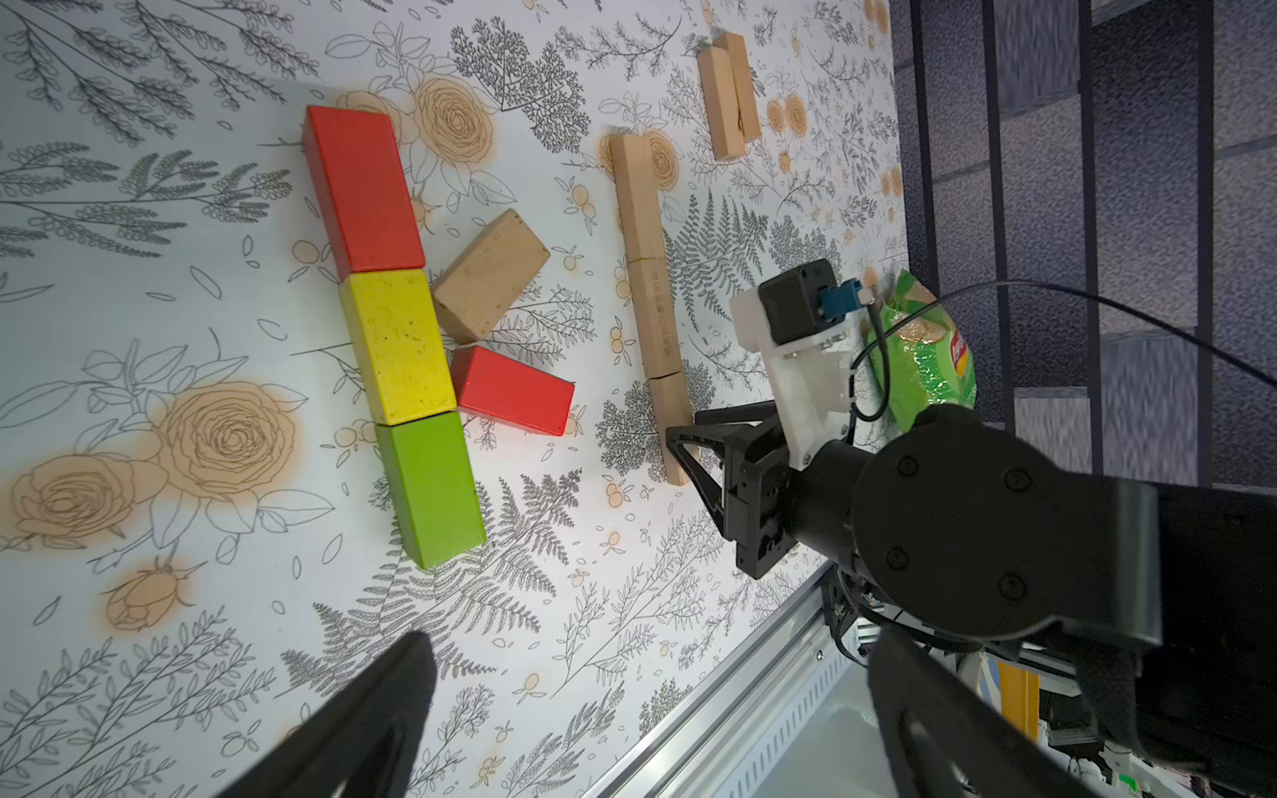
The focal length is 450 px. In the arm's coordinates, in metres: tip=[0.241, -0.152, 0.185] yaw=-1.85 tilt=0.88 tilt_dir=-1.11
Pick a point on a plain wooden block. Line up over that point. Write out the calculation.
Plain wooden block: at (503, 259)
Going straight down, the gripper lands at: (435, 539)
Offset right in the picture ≈ 0.025 m
Offset up in the picture ≈ 0.123 m
Picture right, in the arm's axes = (cos(yaw), sin(yaw)) = (cos(-1.85), sin(-1.85)) = (-0.276, -0.961)
Picture up, in the arm's axes = (-sin(yaw), cos(yaw)) = (0.961, -0.276)
Move = offset right × picture right + offset up × picture up = 0.025 × (-0.276, -0.961) + 0.123 × (0.961, -0.276) = (0.111, -0.058) m
Target = tip + move = (0.241, -0.152) + (0.111, -0.058) = (0.352, -0.210) m
Distance to move = √(0.111² + (-0.058)²) = 0.125 m
Already lined up (within 0.02 m)? 0.125 ≥ 0.02, so no
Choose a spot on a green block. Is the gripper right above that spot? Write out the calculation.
Green block: at (423, 447)
Going straight down, the gripper lands at: (435, 539)
Offset right in the picture ≈ -0.007 m
Offset up in the picture ≈ 0.039 m
Picture right, in the arm's axes = (cos(yaw), sin(yaw)) = (cos(-1.85), sin(-1.85)) = (-0.276, -0.961)
Picture up, in the arm's axes = (-sin(yaw), cos(yaw)) = (0.961, -0.276)
Move = offset right × picture right + offset up × picture up = -0.007 × (-0.276, -0.961) + 0.039 × (0.961, -0.276) = (0.039, -0.004) m
Target = tip + move = (0.241, -0.152) + (0.039, -0.004) = (0.280, -0.156) m
Distance to move = √(0.039² + (-0.004)²) = 0.039 m
Lined up (within 0.02 m)? 0.039 ≥ 0.02, so no
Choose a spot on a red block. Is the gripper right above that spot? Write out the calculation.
Red block: at (348, 139)
Going straight down, the gripper lands at: (435, 539)
Offset right in the picture ≈ -0.040 m
Offset up in the picture ≈ 0.153 m
Picture right, in the arm's axes = (cos(yaw), sin(yaw)) = (cos(-1.85), sin(-1.85)) = (-0.276, -0.961)
Picture up, in the arm's axes = (-sin(yaw), cos(yaw)) = (0.961, -0.276)
Move = offset right × picture right + offset up × picture up = -0.040 × (-0.276, -0.961) + 0.153 × (0.961, -0.276) = (0.158, -0.004) m
Target = tip + move = (0.241, -0.152) + (0.158, -0.004) = (0.399, -0.156) m
Distance to move = √(0.158² + (-0.004)²) = 0.158 m
Lined up (within 0.02 m)? 0.158 ≥ 0.02, so no
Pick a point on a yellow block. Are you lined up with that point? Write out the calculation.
Yellow block: at (388, 306)
Going straight down, the gripper lands at: (435, 539)
Offset right in the picture ≈ -0.024 m
Offset up in the picture ≈ 0.093 m
Picture right, in the arm's axes = (cos(yaw), sin(yaw)) = (cos(-1.85), sin(-1.85)) = (-0.276, -0.961)
Picture up, in the arm's axes = (-sin(yaw), cos(yaw)) = (0.961, -0.276)
Move = offset right × picture right + offset up × picture up = -0.024 × (-0.276, -0.961) + 0.093 × (0.961, -0.276) = (0.096, -0.003) m
Target = tip + move = (0.241, -0.152) + (0.096, -0.003) = (0.337, -0.155) m
Distance to move = √(0.096² + (-0.003)²) = 0.096 m
Lined up (within 0.02 m)? 0.096 ≥ 0.02, so no
